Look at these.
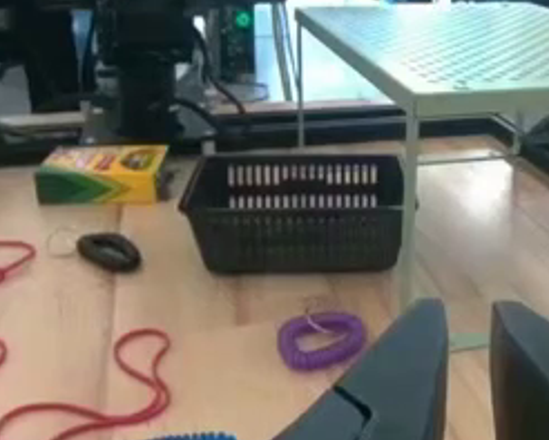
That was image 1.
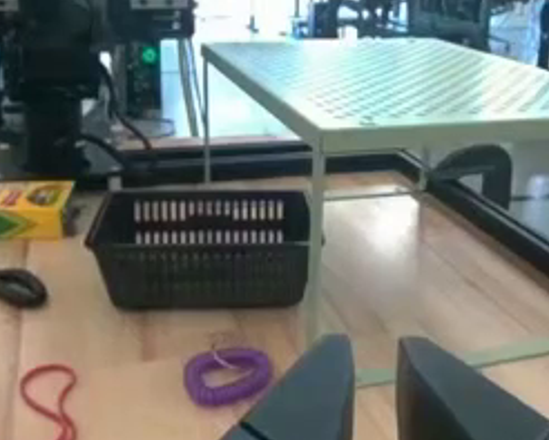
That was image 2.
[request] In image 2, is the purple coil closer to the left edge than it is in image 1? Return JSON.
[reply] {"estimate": "yes"}
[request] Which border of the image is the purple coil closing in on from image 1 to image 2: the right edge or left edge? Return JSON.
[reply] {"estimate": "left edge"}
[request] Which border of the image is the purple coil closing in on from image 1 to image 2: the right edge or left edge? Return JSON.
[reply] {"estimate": "left edge"}
